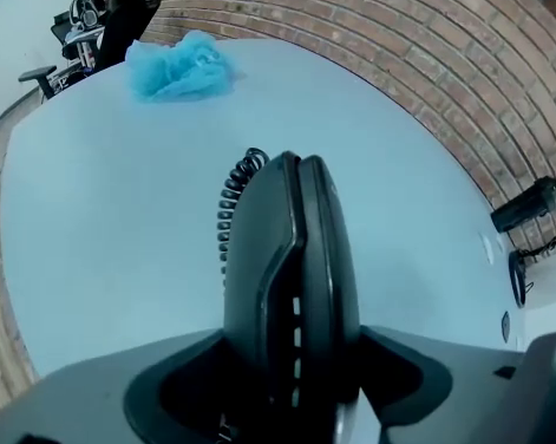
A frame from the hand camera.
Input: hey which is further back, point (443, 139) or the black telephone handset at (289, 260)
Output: point (443, 139)
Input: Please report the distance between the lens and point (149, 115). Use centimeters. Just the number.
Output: 17.0
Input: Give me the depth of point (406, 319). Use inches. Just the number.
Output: 4.8
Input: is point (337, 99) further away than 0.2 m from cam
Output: yes
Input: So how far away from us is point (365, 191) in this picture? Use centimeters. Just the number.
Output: 18.2
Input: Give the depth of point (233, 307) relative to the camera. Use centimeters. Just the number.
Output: 8.8
